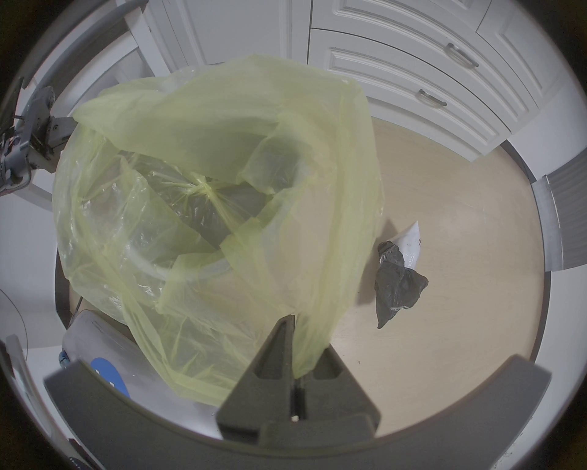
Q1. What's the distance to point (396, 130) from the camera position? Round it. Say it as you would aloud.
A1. forty-five centimetres

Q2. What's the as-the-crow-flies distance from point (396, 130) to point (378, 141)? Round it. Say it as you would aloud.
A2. thirteen centimetres

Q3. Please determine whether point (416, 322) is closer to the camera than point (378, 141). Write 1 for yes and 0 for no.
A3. 1

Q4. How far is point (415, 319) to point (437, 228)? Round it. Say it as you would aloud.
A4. twenty-seven centimetres

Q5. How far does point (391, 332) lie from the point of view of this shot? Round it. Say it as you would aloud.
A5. thirty-two centimetres

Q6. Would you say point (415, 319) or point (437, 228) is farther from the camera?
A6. point (437, 228)

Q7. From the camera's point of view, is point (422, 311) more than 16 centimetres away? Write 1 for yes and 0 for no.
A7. 1

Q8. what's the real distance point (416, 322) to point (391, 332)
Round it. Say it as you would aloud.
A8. eight centimetres

